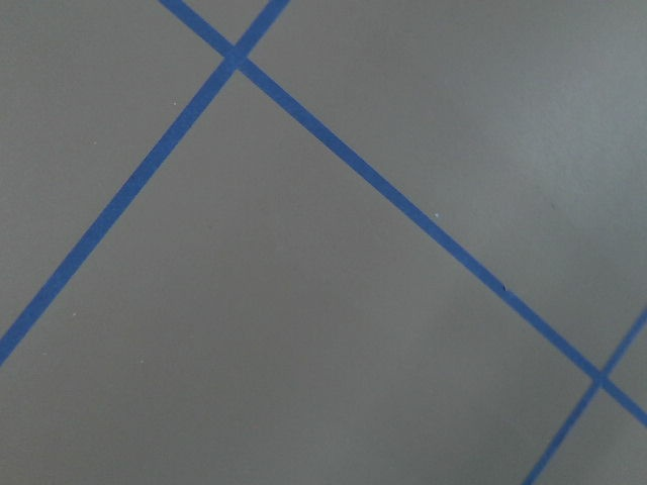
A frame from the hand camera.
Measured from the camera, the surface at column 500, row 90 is 35.6 centimetres away.
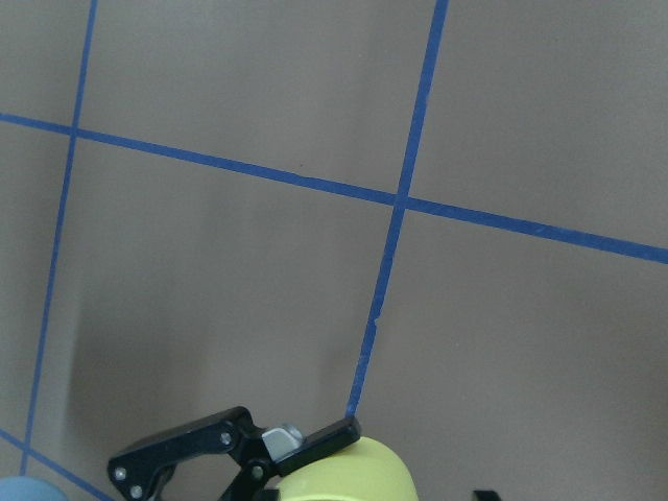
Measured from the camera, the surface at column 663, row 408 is 33.0 centimetres away.
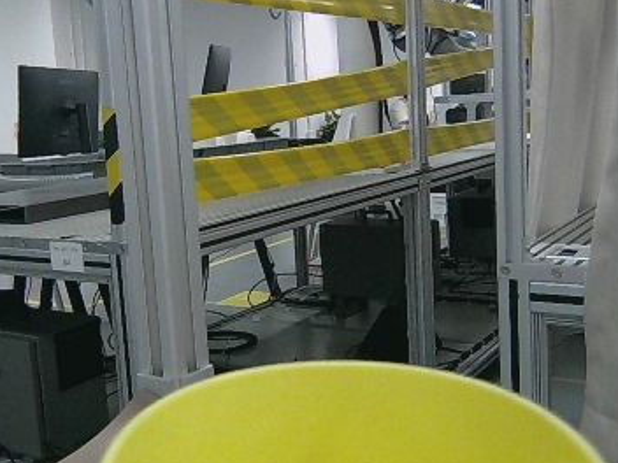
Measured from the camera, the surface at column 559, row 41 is 115.0 centimetres away.
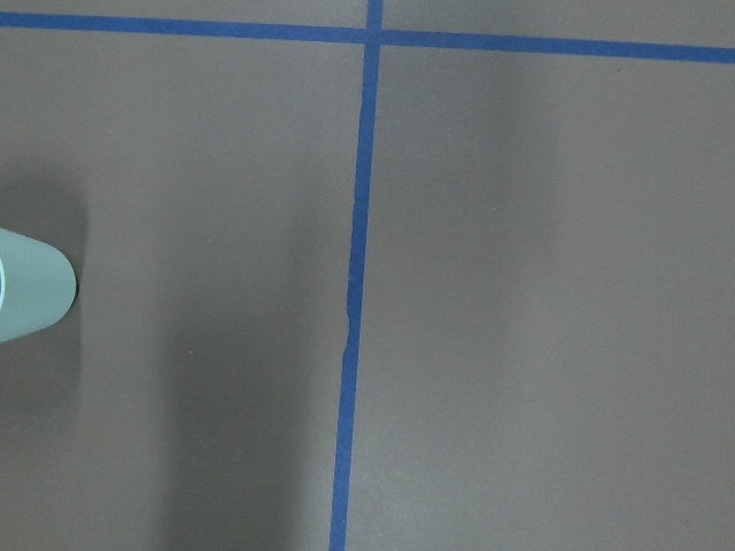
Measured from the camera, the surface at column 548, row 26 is 34.5 centimetres away.
